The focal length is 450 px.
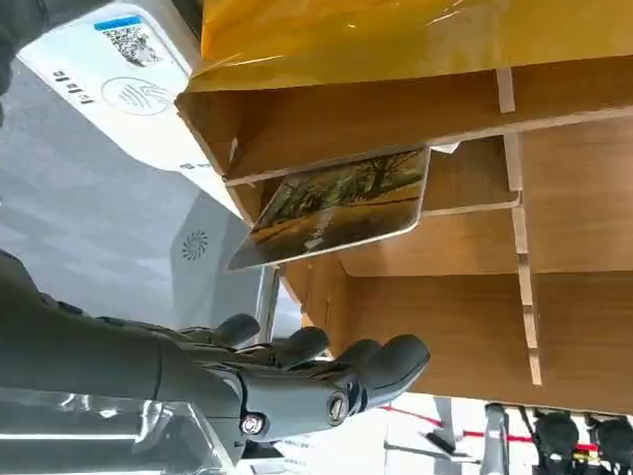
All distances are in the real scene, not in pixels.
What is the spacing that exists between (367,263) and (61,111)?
1656 mm

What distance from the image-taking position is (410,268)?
9.44 inches

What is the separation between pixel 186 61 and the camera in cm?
18.7

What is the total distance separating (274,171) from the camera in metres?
0.15

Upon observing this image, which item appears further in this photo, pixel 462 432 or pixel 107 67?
pixel 462 432

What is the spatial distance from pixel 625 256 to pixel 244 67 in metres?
0.18

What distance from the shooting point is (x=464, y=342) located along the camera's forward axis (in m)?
0.22

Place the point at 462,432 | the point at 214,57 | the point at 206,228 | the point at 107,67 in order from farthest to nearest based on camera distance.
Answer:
the point at 462,432 → the point at 206,228 → the point at 107,67 → the point at 214,57

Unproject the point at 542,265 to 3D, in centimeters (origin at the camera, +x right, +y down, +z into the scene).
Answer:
(10.5, 1.3, 21.3)

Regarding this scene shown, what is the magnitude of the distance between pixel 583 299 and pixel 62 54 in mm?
255

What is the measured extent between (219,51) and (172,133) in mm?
94

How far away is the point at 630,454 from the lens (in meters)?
1.45

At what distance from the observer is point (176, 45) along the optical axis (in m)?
0.18

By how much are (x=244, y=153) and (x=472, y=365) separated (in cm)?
14.4

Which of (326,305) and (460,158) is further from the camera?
(326,305)

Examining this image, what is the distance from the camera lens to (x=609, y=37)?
0.327ft

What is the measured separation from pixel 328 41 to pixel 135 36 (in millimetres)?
92

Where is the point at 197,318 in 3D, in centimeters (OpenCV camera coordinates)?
(-30.4, 20.7, 112.2)

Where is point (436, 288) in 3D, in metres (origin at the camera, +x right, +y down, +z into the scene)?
(0.062, 0.027, 0.236)

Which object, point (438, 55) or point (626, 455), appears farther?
point (626, 455)

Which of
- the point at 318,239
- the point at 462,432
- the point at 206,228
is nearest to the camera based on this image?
the point at 318,239

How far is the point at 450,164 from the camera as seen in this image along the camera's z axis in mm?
152

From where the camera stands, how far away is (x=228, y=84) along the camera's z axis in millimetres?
143
